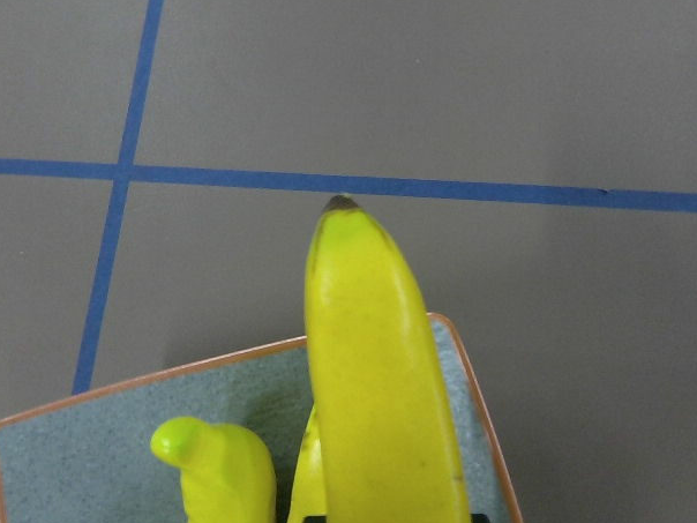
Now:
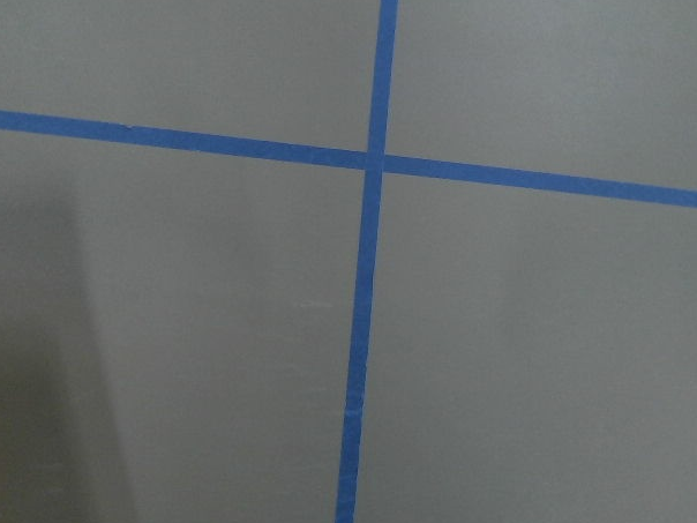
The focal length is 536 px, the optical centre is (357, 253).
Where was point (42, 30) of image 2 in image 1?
[508, 104]
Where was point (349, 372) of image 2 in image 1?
out of view
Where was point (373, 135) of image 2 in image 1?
out of view
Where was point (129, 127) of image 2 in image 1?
[606, 191]
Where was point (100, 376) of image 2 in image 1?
[602, 457]
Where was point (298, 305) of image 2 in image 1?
out of view
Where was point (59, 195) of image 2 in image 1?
[540, 263]
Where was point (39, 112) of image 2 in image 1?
[513, 182]
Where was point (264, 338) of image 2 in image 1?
out of view
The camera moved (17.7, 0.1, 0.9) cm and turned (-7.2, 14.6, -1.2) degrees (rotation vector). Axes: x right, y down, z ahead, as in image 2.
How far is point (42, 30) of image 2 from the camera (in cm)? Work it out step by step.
In image 1: (508, 104)
Lens distortion: small
Without the rotation = (508, 104) rotated by (7.2, -14.6, 1.2) degrees = (375, 37)
Parallax in x = 375 - 42 = 333 px
Pixels from centre = 375 - 357 = 18 px
Depth = (focal length · move right - pixels from centre · move ahead) / parallax = (536 · 17.7 - 18 · 0.9) / 333 = (9487.2 - 16.2) / 333 = 9471 / 333 = 28.4 cm
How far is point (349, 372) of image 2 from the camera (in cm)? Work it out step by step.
In image 1: out of view, so can't triangulate
Estimated depth ≈ 28.9 cm
